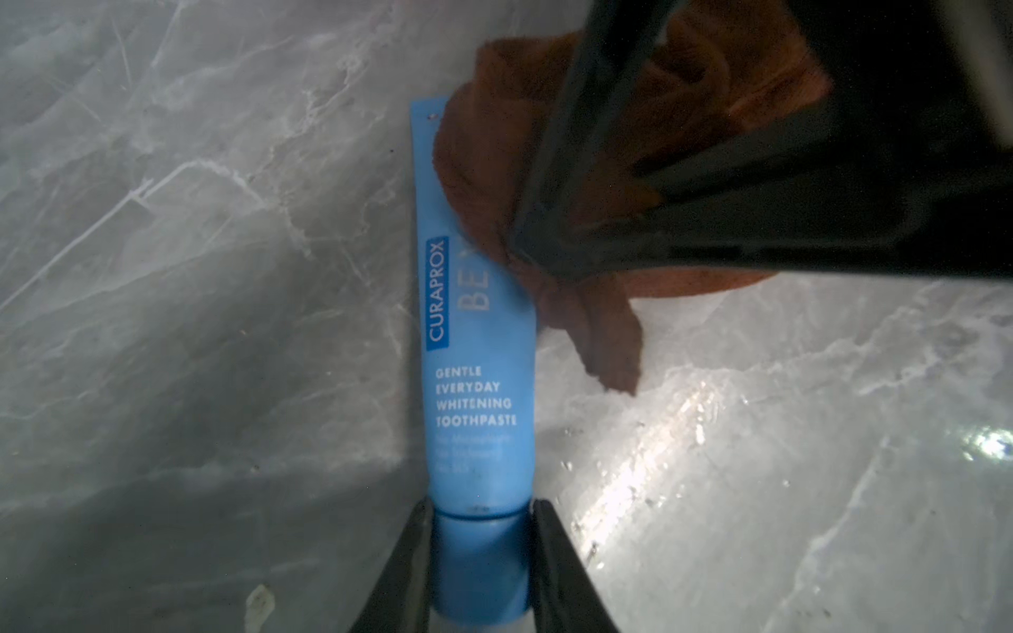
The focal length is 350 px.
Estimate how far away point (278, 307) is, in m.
0.120
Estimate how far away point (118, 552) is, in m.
0.108
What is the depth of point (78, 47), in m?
0.136
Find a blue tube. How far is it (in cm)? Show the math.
Pixel: (476, 310)
Edges: (422, 363), (534, 358)
Span in pixels = √((534 - 422)² + (363 - 358)²) = 112 px
Actual span ≈ 3.2 cm
Distance = focal length × actual span / span in pixels = 350 × 3.2 / 112 = 10.0 cm
